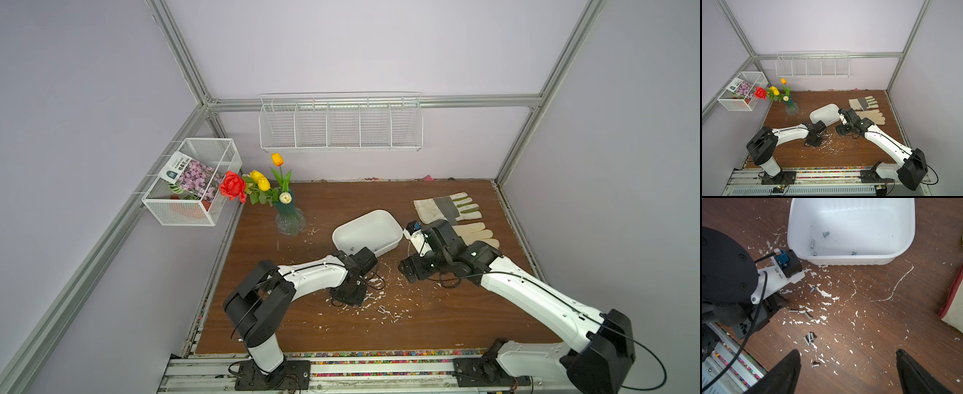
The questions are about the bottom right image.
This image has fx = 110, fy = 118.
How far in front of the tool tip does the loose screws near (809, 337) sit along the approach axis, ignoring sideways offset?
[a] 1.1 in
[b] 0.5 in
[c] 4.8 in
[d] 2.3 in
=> c
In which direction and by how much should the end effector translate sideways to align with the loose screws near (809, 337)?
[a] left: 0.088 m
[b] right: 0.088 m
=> a
